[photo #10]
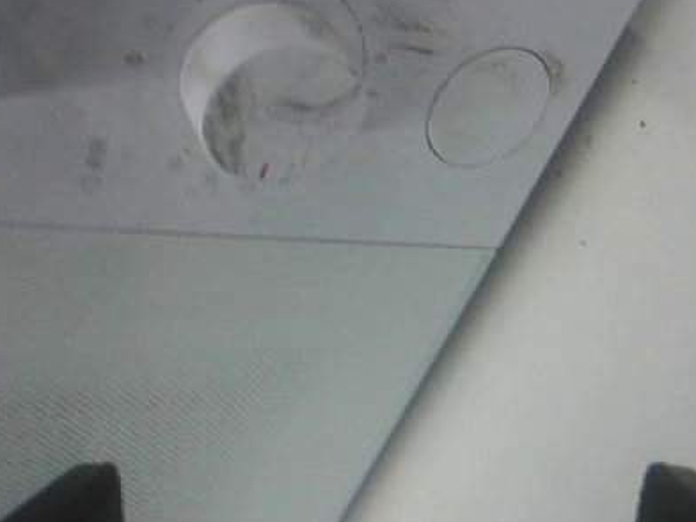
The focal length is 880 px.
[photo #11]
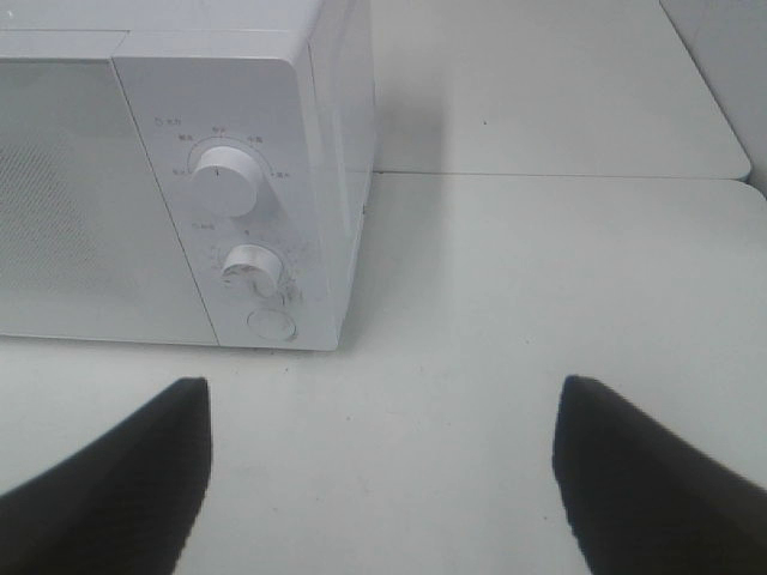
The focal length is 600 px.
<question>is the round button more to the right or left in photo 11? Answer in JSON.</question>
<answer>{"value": "left"}</answer>
